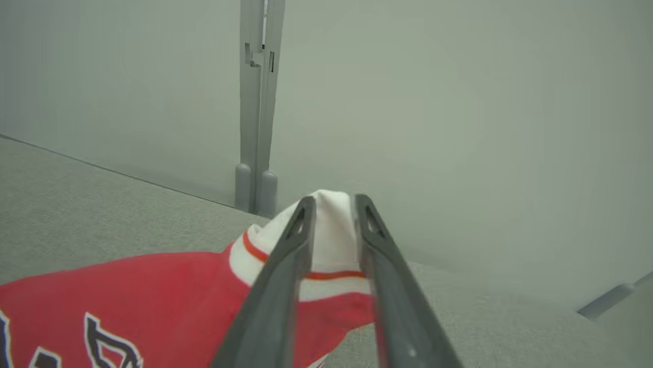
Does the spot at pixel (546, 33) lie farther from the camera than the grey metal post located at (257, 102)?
No.

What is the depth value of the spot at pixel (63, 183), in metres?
Roughly 0.29 m from the viewpoint.

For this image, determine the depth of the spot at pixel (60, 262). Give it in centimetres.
22 cm or so.

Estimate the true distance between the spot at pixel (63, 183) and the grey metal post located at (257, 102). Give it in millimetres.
Best guess: 333 mm.

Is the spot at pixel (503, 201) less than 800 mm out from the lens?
Yes.

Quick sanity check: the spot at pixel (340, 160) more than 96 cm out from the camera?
No.

